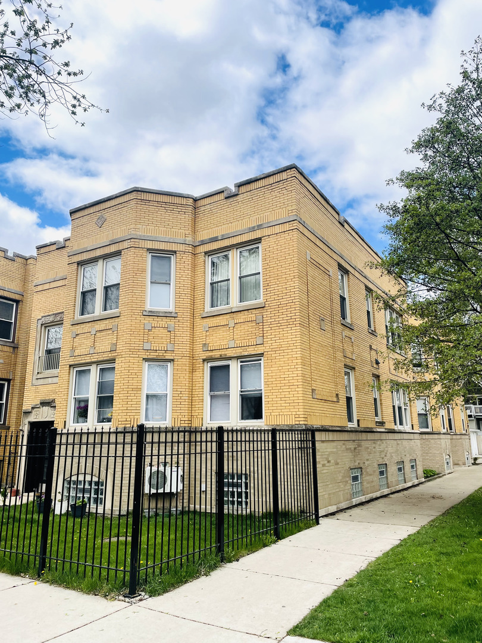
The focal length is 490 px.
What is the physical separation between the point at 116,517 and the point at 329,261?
9.15 metres

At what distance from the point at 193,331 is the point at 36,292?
7.52m

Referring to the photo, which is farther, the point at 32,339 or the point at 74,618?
the point at 32,339

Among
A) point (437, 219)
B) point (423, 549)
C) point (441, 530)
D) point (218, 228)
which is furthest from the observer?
point (218, 228)

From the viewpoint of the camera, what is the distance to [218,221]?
46.4 feet

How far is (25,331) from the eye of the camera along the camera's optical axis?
760 inches

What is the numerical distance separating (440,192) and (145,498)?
1047cm

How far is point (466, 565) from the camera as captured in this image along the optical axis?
6.80 metres

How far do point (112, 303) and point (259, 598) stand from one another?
9.96m

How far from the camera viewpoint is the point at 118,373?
42.9 ft

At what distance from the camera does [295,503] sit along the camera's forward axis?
36.4ft

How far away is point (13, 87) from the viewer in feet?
24.1

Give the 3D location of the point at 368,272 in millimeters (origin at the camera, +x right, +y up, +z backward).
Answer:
(4755, 1815, -18250)

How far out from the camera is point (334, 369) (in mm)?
13773

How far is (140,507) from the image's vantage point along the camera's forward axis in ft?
20.2

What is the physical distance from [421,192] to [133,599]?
414 inches

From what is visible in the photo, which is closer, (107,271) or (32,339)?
(107,271)

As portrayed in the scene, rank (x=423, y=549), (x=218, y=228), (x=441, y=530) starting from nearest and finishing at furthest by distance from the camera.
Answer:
(x=423, y=549)
(x=441, y=530)
(x=218, y=228)

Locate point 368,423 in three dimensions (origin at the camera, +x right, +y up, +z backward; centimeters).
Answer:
(414, -329, -1580)

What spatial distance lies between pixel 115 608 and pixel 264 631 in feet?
5.70

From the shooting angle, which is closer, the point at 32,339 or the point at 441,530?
the point at 441,530

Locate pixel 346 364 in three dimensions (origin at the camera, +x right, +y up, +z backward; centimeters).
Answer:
(323, -130, -1492)

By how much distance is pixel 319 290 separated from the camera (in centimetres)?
1372
